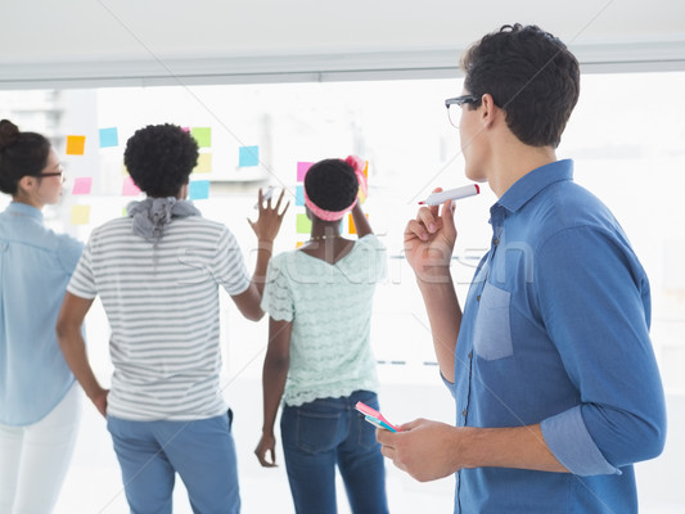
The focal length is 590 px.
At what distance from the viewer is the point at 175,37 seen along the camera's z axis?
76.4 inches

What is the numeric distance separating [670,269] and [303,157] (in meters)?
6.31

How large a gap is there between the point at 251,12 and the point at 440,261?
125cm

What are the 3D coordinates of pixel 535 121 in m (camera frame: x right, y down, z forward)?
(0.27, -0.19, 0.83)

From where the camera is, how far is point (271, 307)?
5.48ft

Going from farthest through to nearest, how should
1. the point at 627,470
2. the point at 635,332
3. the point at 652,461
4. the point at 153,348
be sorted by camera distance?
the point at 652,461 → the point at 153,348 → the point at 627,470 → the point at 635,332

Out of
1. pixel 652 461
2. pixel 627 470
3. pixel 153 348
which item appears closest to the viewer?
pixel 627 470

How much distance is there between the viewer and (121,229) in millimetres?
1535

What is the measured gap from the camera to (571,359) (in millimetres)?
684

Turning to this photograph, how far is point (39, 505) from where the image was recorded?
1.82 m

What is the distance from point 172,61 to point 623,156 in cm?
197

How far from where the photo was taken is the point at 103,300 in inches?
62.2

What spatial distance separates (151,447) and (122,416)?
0.11m

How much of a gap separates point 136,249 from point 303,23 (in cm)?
90

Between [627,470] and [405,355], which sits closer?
[627,470]

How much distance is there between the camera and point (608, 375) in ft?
2.12

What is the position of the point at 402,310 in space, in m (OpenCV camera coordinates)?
(0.23, 0.21, 2.28)

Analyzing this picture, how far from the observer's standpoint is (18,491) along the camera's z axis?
1825 millimetres

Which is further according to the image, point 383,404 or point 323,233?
point 383,404

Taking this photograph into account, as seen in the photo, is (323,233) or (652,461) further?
(652,461)

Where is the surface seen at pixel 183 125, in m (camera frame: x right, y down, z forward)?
(-0.61, -0.50, 2.27)

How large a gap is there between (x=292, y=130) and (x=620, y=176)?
1492 mm

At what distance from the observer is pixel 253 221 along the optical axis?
84.4 inches
